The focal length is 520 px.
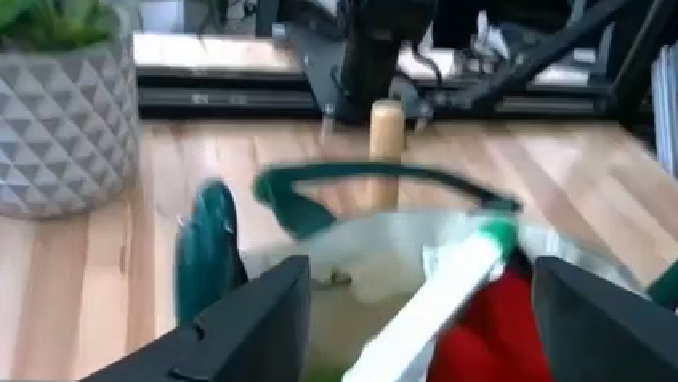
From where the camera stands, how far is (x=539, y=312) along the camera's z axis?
0.10 metres

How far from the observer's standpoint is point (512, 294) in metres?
0.23

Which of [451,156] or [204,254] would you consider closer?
[204,254]

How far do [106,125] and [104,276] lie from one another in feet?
0.34

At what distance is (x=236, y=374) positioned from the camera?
0.213 ft

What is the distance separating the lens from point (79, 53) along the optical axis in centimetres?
33.7

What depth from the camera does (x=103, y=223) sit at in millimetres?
400

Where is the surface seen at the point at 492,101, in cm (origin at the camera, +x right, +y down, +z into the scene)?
(18.5, -10.6, 61.1)

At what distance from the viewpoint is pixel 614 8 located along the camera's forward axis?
56.3 centimetres

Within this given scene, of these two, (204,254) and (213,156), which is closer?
(204,254)

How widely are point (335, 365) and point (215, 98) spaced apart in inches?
14.45

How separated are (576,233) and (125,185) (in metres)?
0.41

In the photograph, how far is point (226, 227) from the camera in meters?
0.18

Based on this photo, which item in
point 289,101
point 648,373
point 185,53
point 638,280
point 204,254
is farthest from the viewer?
point 185,53

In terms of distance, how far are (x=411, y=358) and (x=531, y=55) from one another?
51.3 cm

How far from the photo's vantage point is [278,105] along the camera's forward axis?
54.3 centimetres

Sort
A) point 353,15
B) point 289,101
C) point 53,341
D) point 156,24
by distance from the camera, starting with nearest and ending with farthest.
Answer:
1. point 53,341
2. point 353,15
3. point 289,101
4. point 156,24

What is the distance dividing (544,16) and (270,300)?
90.28 inches

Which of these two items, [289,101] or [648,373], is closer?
[648,373]

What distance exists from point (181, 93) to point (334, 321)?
37.1 cm

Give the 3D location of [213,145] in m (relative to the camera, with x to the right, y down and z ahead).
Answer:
(-0.116, -0.043, 0.499)

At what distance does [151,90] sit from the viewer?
0.54 m

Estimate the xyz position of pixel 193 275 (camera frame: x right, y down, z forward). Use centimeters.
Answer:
(-4.8, 2.8, 17.7)
